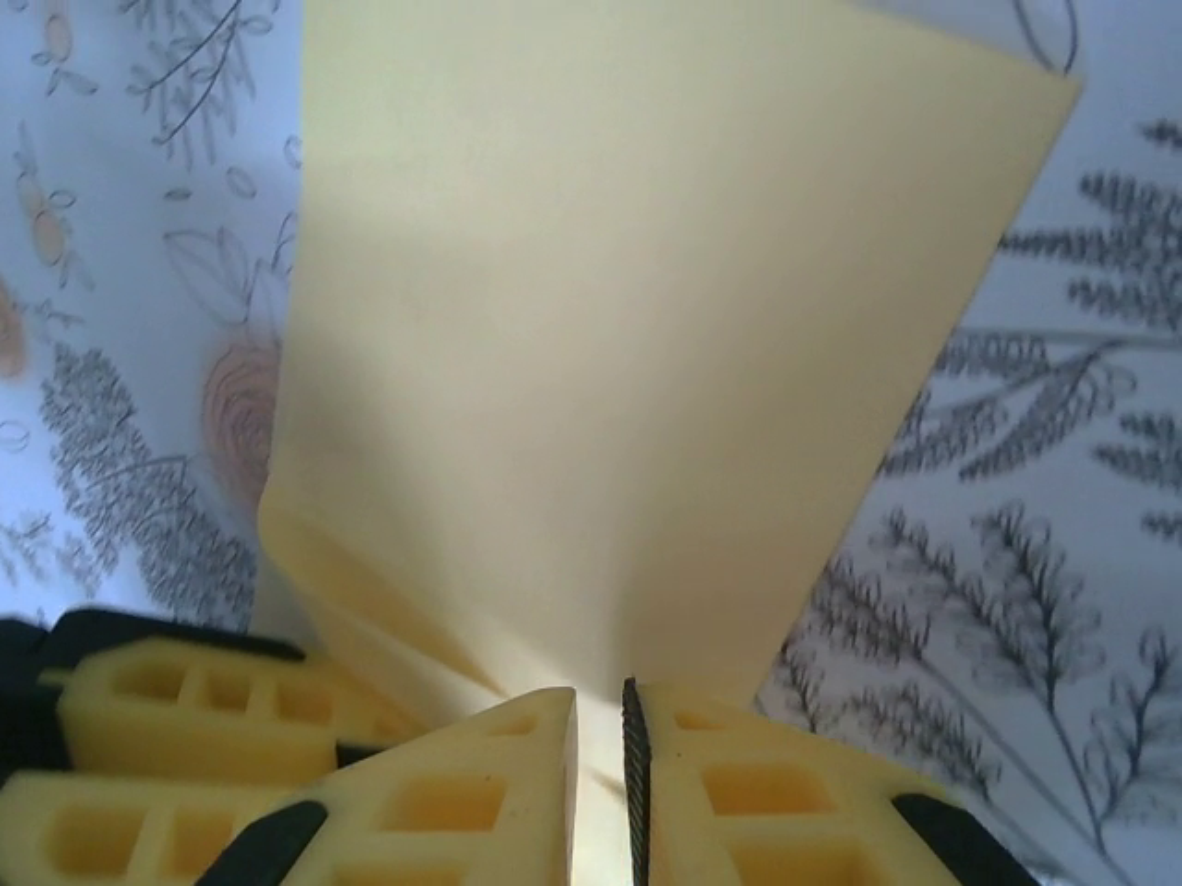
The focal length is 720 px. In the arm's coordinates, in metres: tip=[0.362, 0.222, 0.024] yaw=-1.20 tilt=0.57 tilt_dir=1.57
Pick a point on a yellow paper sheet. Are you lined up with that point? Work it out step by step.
Yellow paper sheet: pixel (641, 263)
Going straight down, the gripper lands at: (644, 676)
Gap right in the image ~ 0.001 m
Gap up in the image ~ 0.057 m
Image right, in the arm's axes = (cos(yaw), sin(yaw)) = (cos(-1.20), sin(-1.20)) = (0.362, -0.932)
Image up, in the arm's axes = (-sin(yaw), cos(yaw)) = (0.932, 0.362)
Move = gap right * image right + gap up * image up = 0.001 * (0.362, -0.932) + 0.057 * (0.932, 0.362) = (0.053, 0.020) m
New position = tip + move = (0.362, 0.222) + (0.053, 0.020) = (0.415, 0.242) m
Length of the move = sqrt(0.053**2 + 0.020**2) = 0.057 m
Lined up (within 0.02 m)? 0.057 >= 0.02, so no
